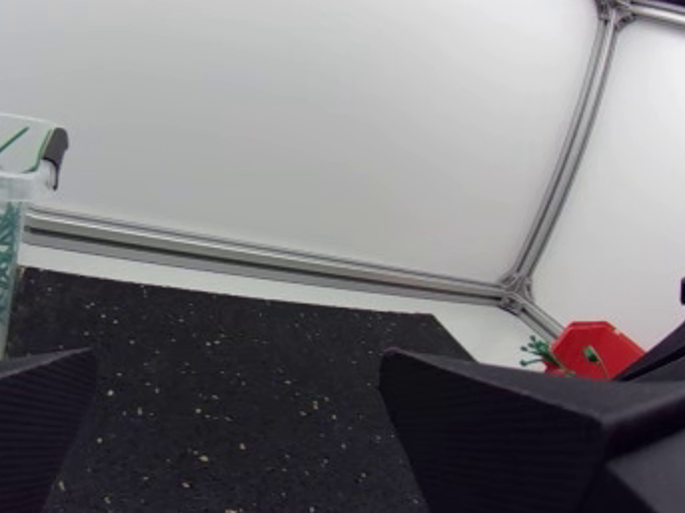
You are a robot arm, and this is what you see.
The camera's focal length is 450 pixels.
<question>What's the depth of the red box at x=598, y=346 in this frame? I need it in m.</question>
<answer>Approximately 0.721 m.</answer>
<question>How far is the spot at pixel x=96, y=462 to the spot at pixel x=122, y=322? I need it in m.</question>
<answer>About 0.178 m.</answer>
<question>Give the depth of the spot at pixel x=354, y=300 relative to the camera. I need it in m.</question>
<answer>Close to 0.719 m.</answer>
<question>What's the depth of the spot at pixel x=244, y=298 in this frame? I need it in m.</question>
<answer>Roughly 0.551 m.</answer>
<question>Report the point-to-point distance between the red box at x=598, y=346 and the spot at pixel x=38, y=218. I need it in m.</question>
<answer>About 0.902 m, straight-line.</answer>
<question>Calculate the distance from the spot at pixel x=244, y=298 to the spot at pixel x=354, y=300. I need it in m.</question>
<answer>I'd say 0.219 m.</answer>
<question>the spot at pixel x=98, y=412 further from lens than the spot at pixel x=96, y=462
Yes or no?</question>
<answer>Yes</answer>
